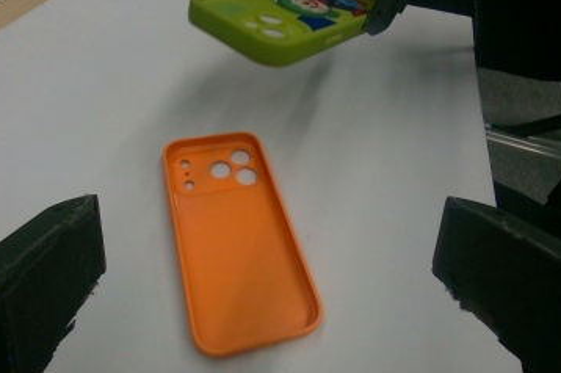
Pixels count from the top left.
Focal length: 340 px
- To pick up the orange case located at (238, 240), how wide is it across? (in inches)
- 3 inches
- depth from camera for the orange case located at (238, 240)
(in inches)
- 9 inches
